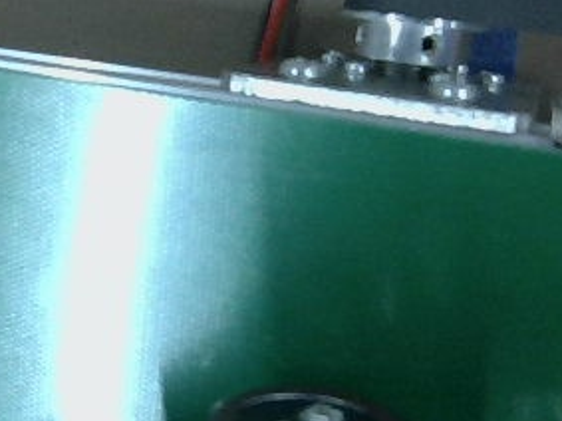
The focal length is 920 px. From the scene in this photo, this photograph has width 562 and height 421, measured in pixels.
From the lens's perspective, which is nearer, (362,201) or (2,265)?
(362,201)

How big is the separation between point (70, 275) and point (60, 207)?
0.040 feet

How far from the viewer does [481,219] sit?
0.457ft

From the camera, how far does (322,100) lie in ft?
0.49

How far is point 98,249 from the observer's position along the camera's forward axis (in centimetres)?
15.9

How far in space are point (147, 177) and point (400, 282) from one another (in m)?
0.04

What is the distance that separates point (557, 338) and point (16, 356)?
94 millimetres

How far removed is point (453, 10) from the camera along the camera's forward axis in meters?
0.16

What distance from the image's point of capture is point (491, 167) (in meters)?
0.14

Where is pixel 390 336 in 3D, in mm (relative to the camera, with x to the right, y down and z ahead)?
(17, 20, 147)

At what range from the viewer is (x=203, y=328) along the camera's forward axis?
156 millimetres

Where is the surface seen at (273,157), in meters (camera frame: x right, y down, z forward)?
(-0.001, -0.008, 0.147)

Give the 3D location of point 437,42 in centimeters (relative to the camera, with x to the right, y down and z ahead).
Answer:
(2.7, -2.9, 16.1)

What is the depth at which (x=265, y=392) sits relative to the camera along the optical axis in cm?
15.0

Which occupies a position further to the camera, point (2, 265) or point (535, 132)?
point (2, 265)

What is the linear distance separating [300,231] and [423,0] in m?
0.05

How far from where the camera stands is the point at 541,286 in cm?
13.9

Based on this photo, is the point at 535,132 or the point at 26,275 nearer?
the point at 535,132

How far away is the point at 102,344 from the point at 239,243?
3.3cm

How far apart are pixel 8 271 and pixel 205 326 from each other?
0.04 metres

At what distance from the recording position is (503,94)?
0.489 feet
